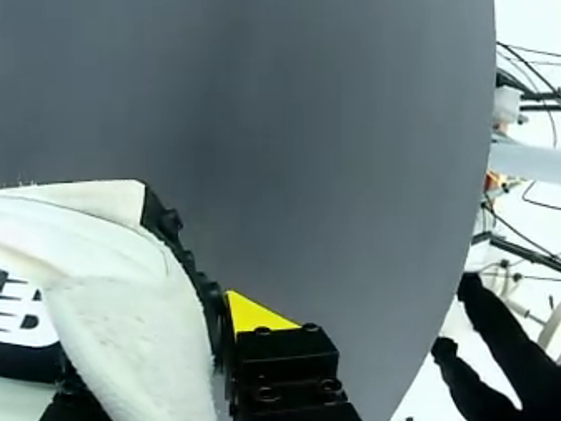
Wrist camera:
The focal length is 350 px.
The table near <223, 2> lies at a distance from pixel <253, 278> of about 30.3 cm.
Pixel <262, 282> lies at a distance from pixel <20, 110> of about 32.6 cm.
Pixel <322, 127> lies at a distance from pixel <342, 313> of about 23.4 cm.
Pixel <112, 9> lies at a distance from pixel <262, 212> of about 26.9 cm.
